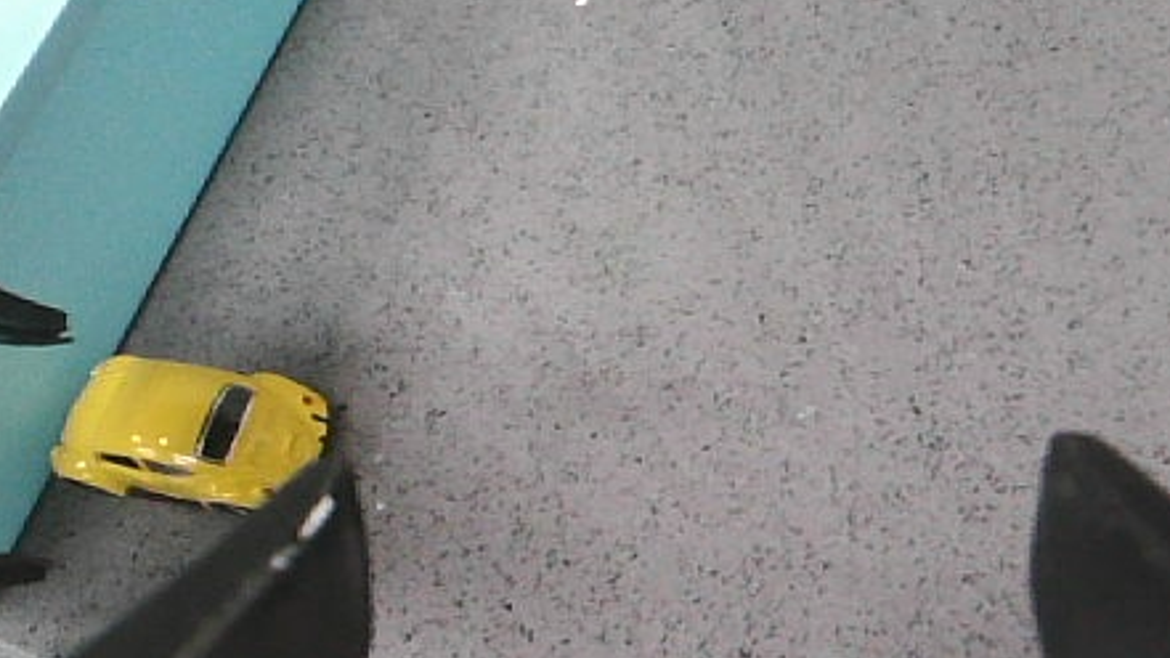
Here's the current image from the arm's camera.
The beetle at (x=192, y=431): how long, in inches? 3.8 in.
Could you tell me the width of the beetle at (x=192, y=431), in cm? 4.4 cm.
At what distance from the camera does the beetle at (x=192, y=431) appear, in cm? 43.0 cm.
